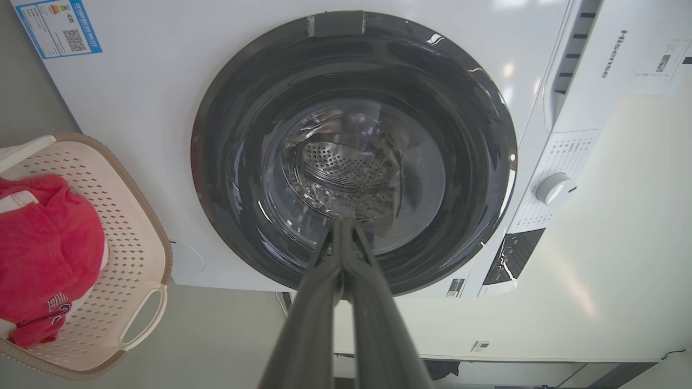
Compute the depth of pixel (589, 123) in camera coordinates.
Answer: 345 mm.
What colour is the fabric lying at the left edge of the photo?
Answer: Red, with some white
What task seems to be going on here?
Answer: Doing the laundry
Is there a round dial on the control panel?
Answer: Yes, there is a round dial on the control panel.
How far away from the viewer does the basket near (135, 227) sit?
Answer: 429 mm.
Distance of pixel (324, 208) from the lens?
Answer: 483 mm.
